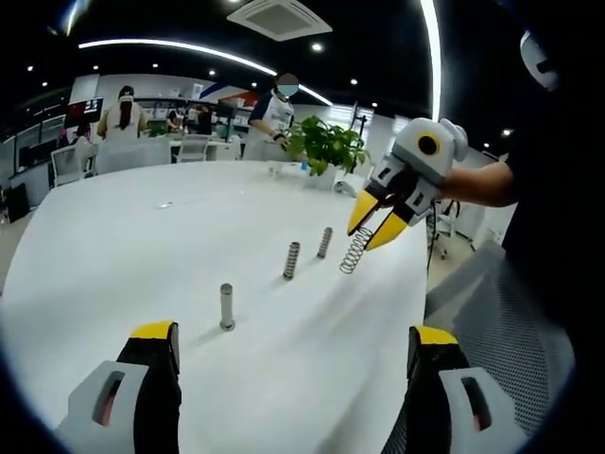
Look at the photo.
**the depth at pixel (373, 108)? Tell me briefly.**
3.96 m from the camera.

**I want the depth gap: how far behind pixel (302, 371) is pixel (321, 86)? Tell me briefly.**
Roughly 3.82 m.

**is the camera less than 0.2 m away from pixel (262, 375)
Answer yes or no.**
Yes

